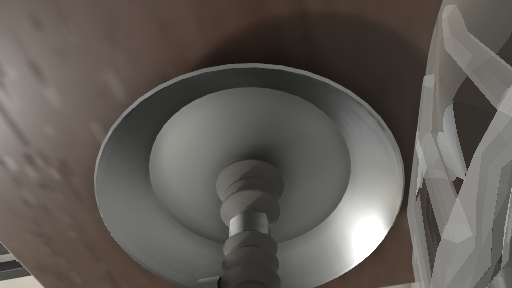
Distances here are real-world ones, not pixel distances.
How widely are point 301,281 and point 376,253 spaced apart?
4.1cm

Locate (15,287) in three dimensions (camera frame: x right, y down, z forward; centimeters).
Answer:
(-81.0, 48.3, 113.7)

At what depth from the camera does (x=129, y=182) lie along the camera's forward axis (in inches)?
4.75

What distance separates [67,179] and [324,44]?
0.107 meters

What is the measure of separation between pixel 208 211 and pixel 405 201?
0.082m

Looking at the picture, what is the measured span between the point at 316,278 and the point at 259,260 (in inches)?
2.40

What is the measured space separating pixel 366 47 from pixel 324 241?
80 mm

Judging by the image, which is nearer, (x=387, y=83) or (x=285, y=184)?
(x=387, y=83)

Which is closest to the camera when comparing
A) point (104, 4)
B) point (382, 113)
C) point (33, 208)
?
point (104, 4)

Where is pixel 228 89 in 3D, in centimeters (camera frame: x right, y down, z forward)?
(-0.9, -1.8, 10.9)

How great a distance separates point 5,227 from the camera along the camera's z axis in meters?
0.144

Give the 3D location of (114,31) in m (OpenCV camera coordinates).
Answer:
(-0.042, -0.034, 0.101)

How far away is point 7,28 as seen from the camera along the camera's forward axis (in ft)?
0.327

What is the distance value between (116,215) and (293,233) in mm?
72

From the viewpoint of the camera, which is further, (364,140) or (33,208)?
(33,208)

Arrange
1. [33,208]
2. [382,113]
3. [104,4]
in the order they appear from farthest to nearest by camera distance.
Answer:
[33,208], [382,113], [104,4]

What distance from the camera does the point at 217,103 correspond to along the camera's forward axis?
11.2 centimetres

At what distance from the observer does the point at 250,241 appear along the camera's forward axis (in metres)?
0.095

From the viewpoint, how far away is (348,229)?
0.135m

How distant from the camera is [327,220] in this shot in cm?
14.2

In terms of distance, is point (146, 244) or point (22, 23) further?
point (146, 244)

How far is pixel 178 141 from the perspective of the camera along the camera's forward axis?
0.120 meters

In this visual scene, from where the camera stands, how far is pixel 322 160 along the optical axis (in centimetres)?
12.5
